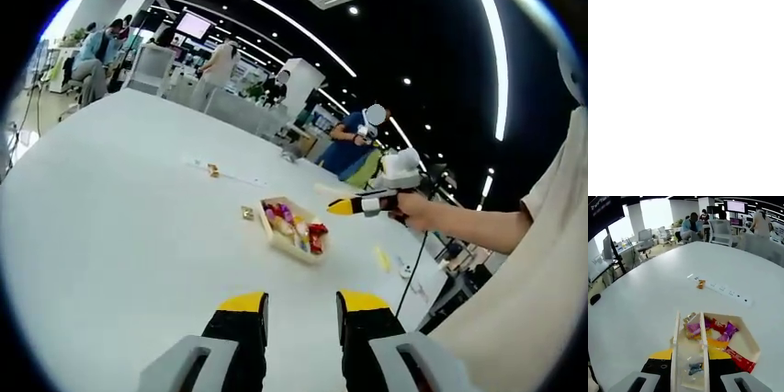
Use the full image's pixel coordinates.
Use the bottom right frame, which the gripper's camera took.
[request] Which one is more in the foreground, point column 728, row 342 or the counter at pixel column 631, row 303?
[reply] Point column 728, row 342 is the nearer one.
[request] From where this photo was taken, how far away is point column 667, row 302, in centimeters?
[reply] 36.1 cm from the camera.
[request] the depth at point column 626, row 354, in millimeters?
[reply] 224 mm, roughly.
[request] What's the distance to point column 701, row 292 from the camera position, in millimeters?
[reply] About 380 mm from the camera.
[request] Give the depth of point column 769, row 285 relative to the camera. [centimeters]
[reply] 36.3 cm from the camera.
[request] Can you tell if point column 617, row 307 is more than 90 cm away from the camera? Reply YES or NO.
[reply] NO
